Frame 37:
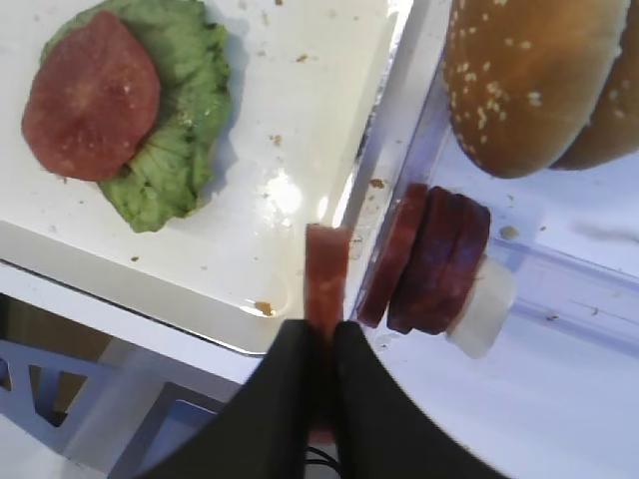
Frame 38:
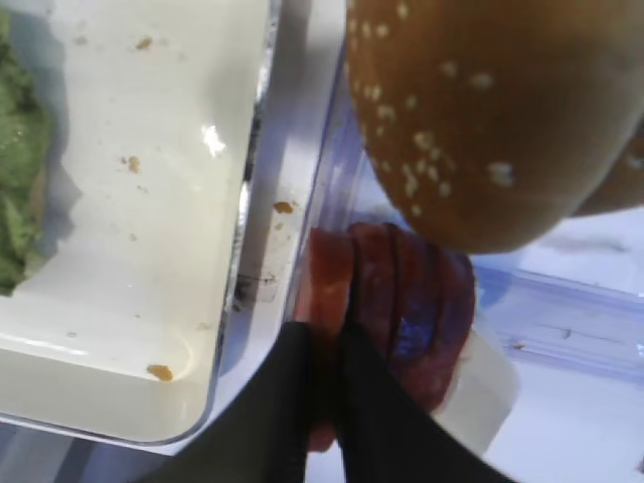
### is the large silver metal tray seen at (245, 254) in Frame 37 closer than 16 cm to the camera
Nope.

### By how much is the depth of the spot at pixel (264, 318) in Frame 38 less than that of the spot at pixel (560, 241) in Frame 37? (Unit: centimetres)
3.1 cm.

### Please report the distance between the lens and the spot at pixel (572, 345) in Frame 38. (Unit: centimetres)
19.4 cm.

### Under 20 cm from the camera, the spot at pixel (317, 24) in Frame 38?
Yep.

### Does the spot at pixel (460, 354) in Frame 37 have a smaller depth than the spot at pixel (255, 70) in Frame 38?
Nope.

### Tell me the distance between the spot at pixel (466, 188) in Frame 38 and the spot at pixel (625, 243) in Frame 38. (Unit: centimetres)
12.9 cm.

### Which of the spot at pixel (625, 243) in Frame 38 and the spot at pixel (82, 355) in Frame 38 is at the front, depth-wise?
The spot at pixel (625, 243) in Frame 38.

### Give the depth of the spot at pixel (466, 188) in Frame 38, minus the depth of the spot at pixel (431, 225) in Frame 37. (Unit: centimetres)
-10.5 cm.

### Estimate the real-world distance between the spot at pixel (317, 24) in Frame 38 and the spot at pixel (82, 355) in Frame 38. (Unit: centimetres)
16.3 cm.

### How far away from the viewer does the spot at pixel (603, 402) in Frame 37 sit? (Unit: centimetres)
24.5 cm.

